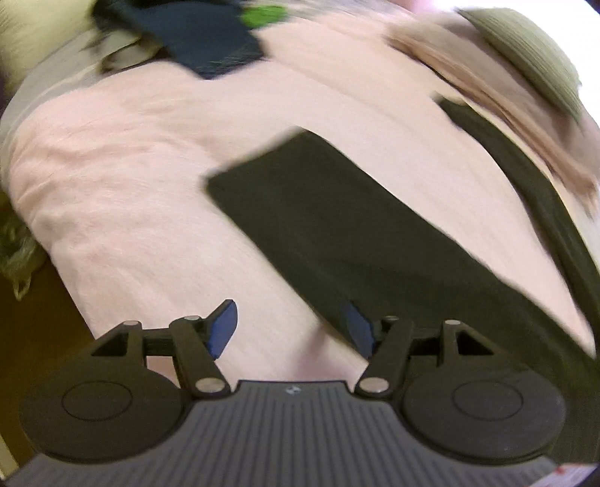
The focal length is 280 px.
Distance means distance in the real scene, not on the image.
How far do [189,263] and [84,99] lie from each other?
1.114ft

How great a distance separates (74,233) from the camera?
195 mm

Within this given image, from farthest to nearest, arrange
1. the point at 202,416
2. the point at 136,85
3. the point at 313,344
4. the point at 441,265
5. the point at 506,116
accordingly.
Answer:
the point at 506,116 > the point at 136,85 > the point at 441,265 > the point at 313,344 > the point at 202,416

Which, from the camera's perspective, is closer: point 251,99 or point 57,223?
point 57,223

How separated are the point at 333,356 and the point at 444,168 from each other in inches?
12.31

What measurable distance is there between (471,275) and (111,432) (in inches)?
11.88

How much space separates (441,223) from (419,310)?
12.4cm

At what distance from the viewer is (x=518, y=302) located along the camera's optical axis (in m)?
0.236

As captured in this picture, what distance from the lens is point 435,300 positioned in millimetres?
224

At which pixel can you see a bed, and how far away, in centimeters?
(158, 180), 23.4 centimeters

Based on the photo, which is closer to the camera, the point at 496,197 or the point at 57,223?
the point at 57,223

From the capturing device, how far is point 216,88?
345 millimetres

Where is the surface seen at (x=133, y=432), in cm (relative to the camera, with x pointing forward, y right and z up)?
(4.0, -3.4, -3.9)

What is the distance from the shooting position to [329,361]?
189mm

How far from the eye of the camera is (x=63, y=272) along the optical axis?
0.178 m

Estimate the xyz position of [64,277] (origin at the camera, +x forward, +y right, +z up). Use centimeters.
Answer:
(17.7, -19.8, -2.9)

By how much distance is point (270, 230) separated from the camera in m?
0.231

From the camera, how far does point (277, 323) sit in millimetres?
197
